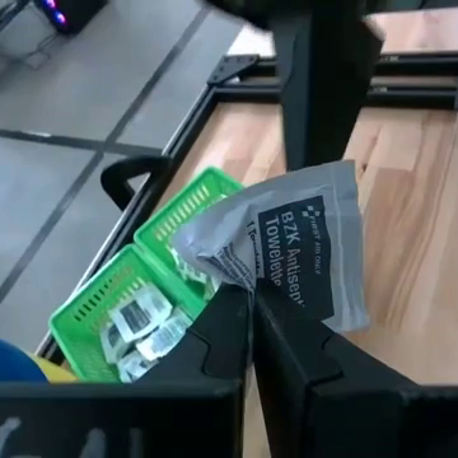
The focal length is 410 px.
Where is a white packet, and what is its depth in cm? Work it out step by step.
Pixel: (139, 316)
Edge pixels: (119, 331), (163, 295)
Span in the image = √((163 - 119)² + (331 - 295)²) = 57 px
Physical span ≈ 5.4 cm
Distance = focal length × physical span / span in the image = 410 × 5.4 / 57 = 38.8 cm
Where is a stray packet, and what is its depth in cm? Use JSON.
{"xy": [280, 234], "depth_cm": 10.5}
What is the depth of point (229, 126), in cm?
55.0
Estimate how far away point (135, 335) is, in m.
0.392
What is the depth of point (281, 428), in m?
0.077
